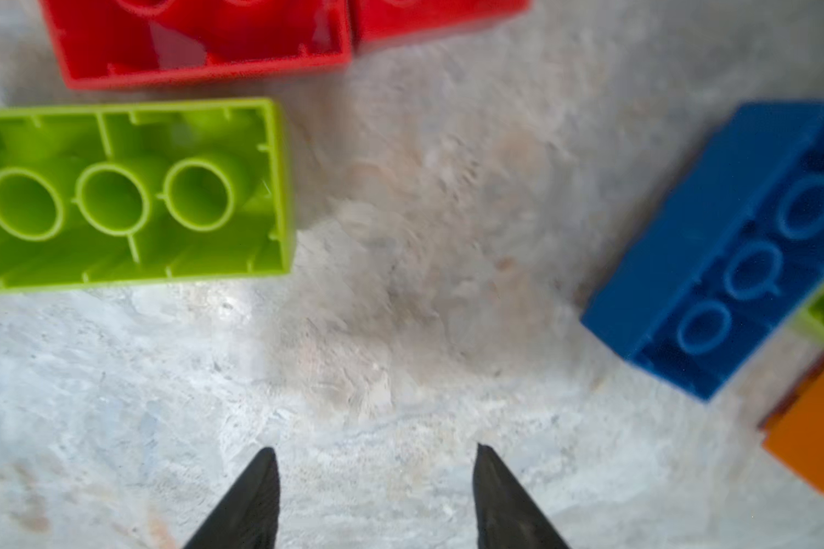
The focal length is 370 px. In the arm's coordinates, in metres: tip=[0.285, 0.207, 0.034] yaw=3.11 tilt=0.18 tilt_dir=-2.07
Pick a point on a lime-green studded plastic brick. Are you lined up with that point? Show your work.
Lime-green studded plastic brick: at (85, 195)
Where the gripper would land: (368, 400)
Offset right in the image ≈ -0.058 m
Offset up in the image ≈ 0.064 m
Image right, in the arm's axes = (cos(yaw), sin(yaw)) = (cos(3.11), sin(3.11)) = (-1.000, 0.032)
Image up, in the arm's axes = (-sin(yaw), cos(yaw)) = (-0.032, -1.000)
Move = offset right * image right + offset up * image up = -0.058 * (-1.000, 0.032) + 0.064 * (-0.032, -1.000) = (0.056, -0.066) m
New position = tip + move = (0.285, 0.207) + (0.056, -0.066) = (0.341, 0.141) m
Distance to move = sqrt(0.056^2 + (-0.066)^2) = 0.087 m
Lined up (within 0.02 m)? 0.087 >= 0.02, so no
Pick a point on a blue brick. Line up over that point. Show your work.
Blue brick: at (794, 184)
Where the gripper would land: (368, 400)
Offset right in the image ≈ 0.093 m
Offset up in the image ≈ 0.067 m
Image right, in the arm's axes = (cos(yaw), sin(yaw)) = (cos(3.11), sin(3.11)) = (-1.000, 0.032)
Image up, in the arm's axes = (-sin(yaw), cos(yaw)) = (-0.032, -1.000)
Move = offset right * image right + offset up * image up = 0.093 * (-1.000, 0.032) + 0.067 * (-0.032, -1.000) = (-0.095, -0.064) m
New position = tip + move = (0.285, 0.207) + (-0.095, -0.064) = (0.190, 0.143) m
Distance to move = sqrt((-0.095)^2 + (-0.064)^2) = 0.115 m
Lined up before moving (within 0.02 m)? 0.115 >= 0.02, so no
